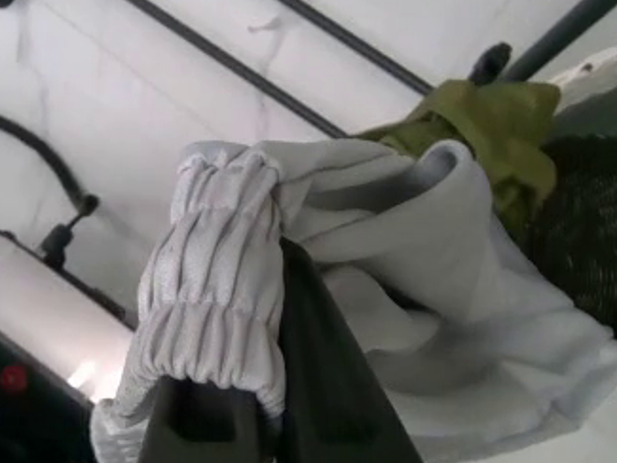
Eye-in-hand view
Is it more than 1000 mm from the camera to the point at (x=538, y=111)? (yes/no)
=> no
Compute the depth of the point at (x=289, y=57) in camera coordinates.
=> 101.0 cm
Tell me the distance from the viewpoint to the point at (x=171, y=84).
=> 97.1 cm
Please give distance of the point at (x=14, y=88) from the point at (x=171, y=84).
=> 25.4 cm
